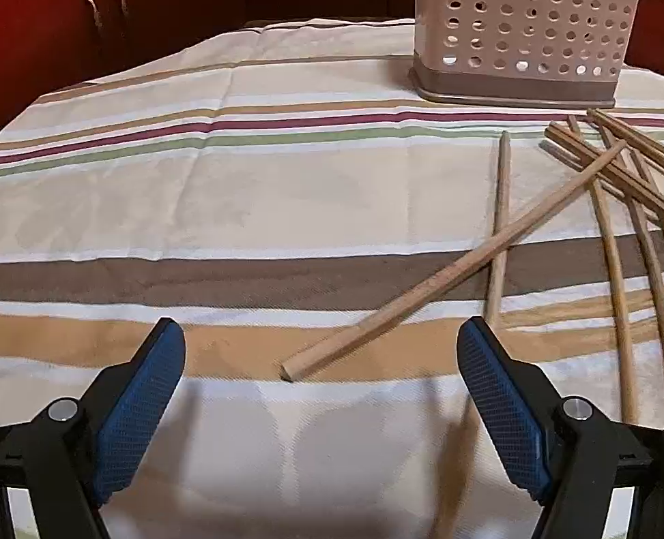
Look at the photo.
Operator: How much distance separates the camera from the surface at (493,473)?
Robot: Around 12.4 cm.
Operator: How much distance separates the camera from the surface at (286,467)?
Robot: Around 13.0 cm.
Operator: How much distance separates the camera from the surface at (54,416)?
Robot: Around 7.1 cm.
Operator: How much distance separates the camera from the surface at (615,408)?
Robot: Around 13.2 cm.
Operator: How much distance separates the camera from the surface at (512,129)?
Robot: Around 25.9 cm.
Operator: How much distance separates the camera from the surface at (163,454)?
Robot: Around 13.2 cm.
